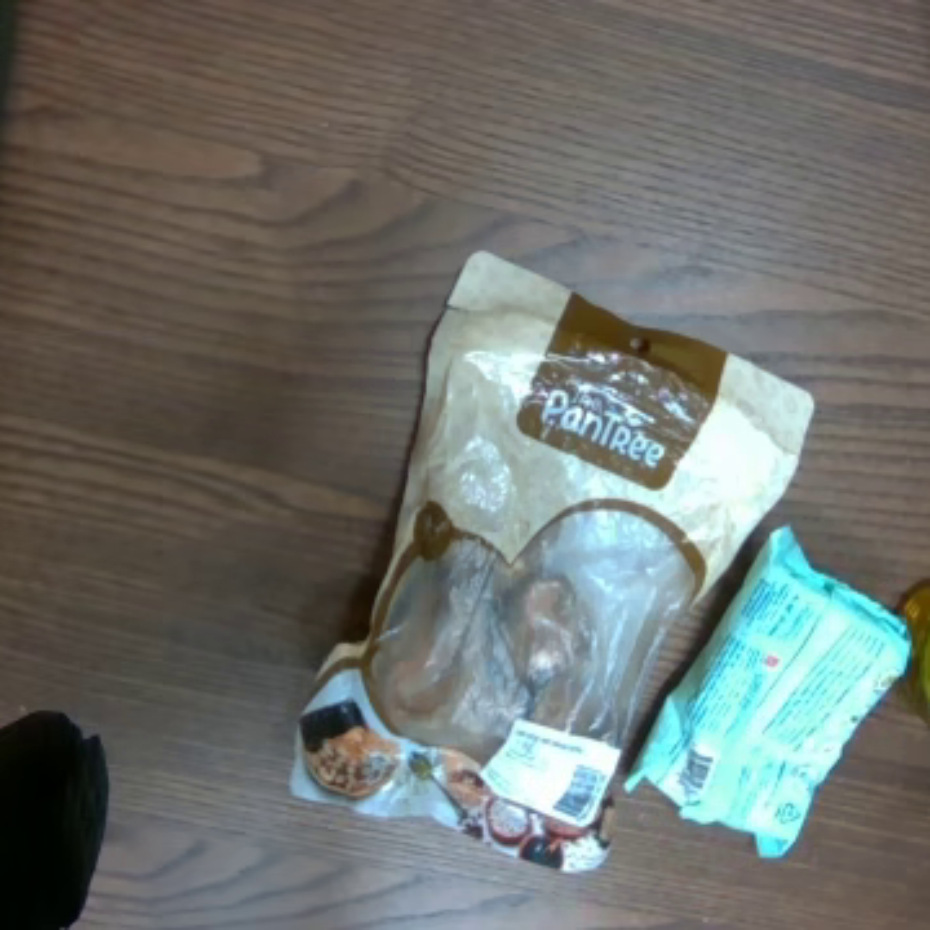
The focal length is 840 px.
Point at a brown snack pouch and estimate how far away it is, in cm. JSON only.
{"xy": [610, 437], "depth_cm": 33.6}
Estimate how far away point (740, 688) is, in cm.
34.1
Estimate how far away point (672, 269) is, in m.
0.347
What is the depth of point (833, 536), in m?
0.364
